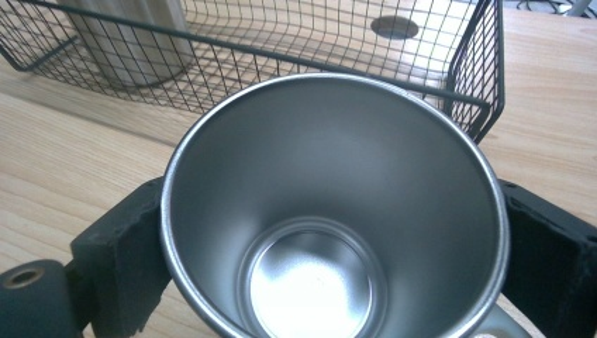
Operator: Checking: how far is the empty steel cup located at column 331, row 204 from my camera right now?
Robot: Somewhere near 121 millimeters.
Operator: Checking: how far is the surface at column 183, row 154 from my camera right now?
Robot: Somewhere near 78 millimeters.
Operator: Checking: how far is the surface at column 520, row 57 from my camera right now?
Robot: Somewhere near 290 millimeters.
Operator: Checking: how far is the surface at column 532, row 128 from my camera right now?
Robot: Somewhere near 234 millimeters.
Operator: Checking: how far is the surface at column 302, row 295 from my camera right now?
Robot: Somewhere near 110 millimeters.
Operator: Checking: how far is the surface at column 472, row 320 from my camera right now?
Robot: Somewhere near 60 millimeters.
